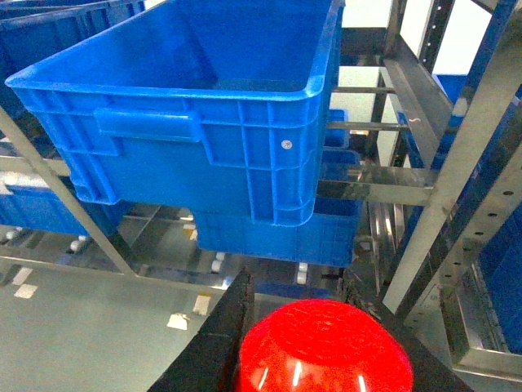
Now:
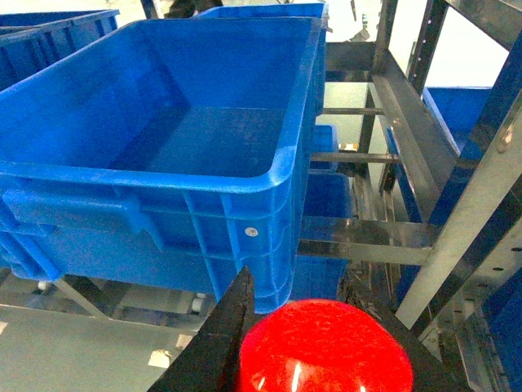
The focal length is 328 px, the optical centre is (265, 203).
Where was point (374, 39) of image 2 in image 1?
[386, 25]
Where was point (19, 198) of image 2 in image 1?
[107, 113]
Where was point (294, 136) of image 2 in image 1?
[322, 70]
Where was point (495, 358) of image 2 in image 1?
[491, 311]
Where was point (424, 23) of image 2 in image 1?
[433, 11]
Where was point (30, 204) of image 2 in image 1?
[114, 118]
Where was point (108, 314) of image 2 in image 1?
[135, 270]
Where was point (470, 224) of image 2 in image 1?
[465, 162]
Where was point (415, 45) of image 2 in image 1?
[424, 32]
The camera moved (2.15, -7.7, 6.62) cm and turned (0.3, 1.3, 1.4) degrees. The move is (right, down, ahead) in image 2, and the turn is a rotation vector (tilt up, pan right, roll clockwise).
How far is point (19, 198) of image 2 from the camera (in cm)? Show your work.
Match in image 1: (107, 113)
Lens distortion: small
Corrected for the turn = (107, 113) rotated by (-0.3, -1.3, -1.4) degrees = (96, 118)
Disparity in y = 118 - 198 = -80 px
Pixels from centre = 118 - 203 = -85 px
Depth = (focal length · move down - pixels from centre · move ahead) / disparity = (328 · (-7.7) - (-85) · 6.62) / (-80) = (-2525.6 - (-562.7)) / (-80) = -1962.9 / (-80) = 24.5 cm
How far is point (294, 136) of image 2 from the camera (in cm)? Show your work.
Match in image 1: (322, 70)
Lens distortion: small
Corrected for the turn = (322, 70) rotated by (-0.3, -1.3, -1.4) degrees = (311, 71)
Disparity in y = 71 - 136 = -65 px
Pixels from centre = 71 - 203 = -132 px
Depth = (focal length · move down - pixels from centre · move ahead) / disparity = (328 · (-7.7) - (-132) · 6.62) / (-65) = (-2525.6 - (-873.84)) / (-65) = -1651.76 / (-65) = 25.4 cm
